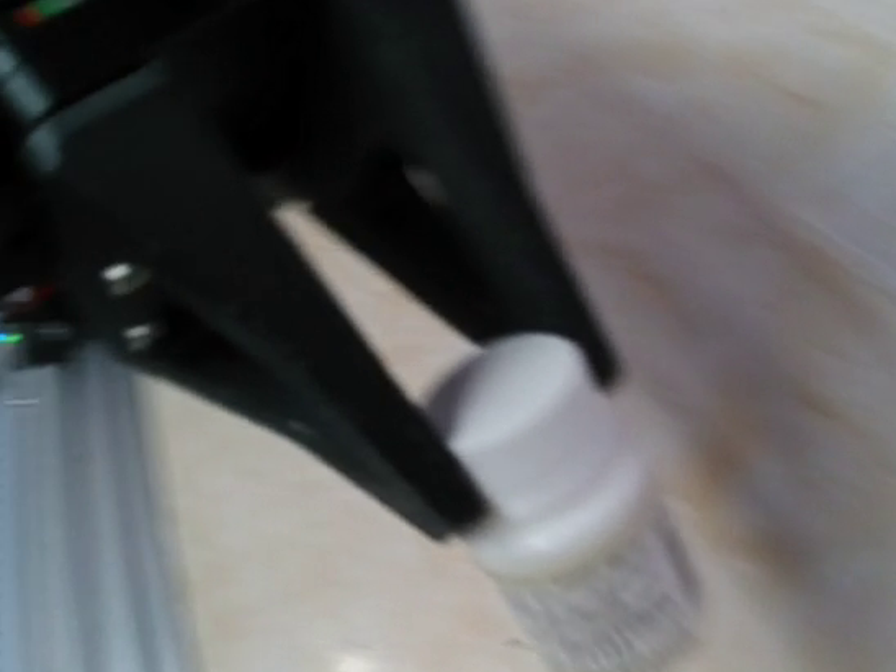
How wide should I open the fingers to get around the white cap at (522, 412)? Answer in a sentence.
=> A grasp on the white cap at (522, 412) requires a jaw opening of about 22 mm.
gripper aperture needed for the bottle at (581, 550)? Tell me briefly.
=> Measured across, the bottle at (581, 550) comes to 29 mm.
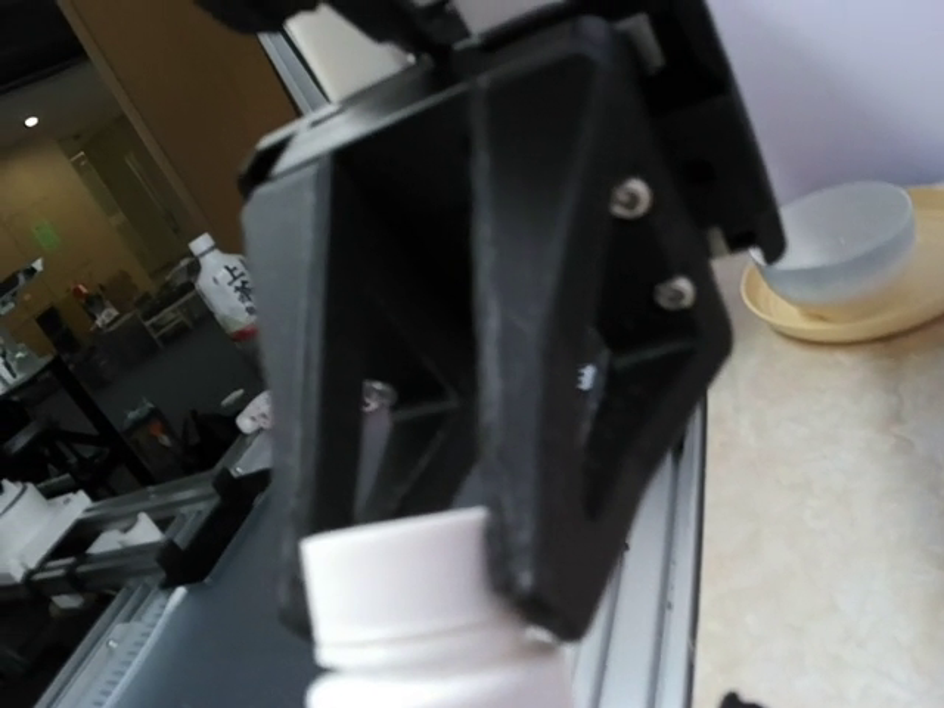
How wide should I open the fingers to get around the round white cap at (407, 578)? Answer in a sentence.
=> A grasp on the round white cap at (407, 578) requires a jaw opening of about 13 mm.
